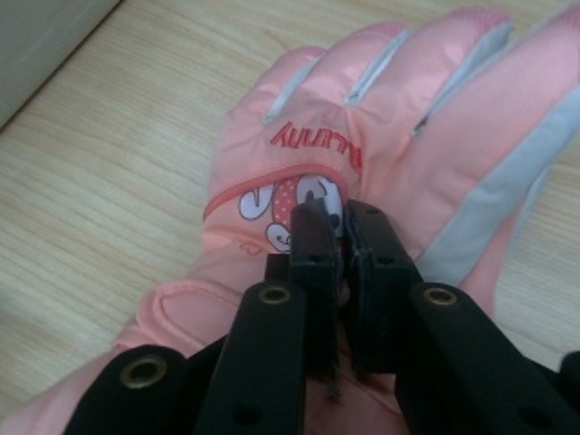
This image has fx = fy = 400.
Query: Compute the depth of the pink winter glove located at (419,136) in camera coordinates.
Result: 123 mm
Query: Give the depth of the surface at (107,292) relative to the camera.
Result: 167 mm
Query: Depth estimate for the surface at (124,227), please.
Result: 178 mm
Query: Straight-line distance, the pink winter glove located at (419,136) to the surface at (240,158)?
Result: 59 mm
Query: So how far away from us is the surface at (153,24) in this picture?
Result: 225 mm
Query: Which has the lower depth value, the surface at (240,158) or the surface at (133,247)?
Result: the surface at (240,158)
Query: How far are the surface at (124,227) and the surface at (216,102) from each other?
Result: 78 mm
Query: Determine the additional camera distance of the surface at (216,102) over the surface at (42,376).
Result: 47 mm
